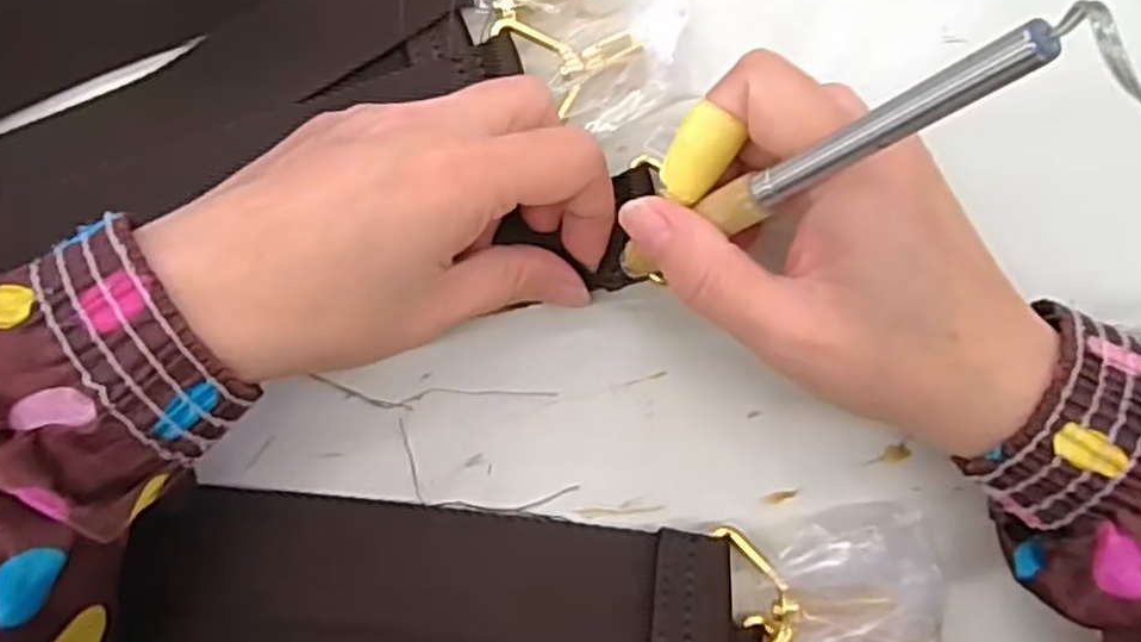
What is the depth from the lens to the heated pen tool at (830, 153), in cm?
20.2
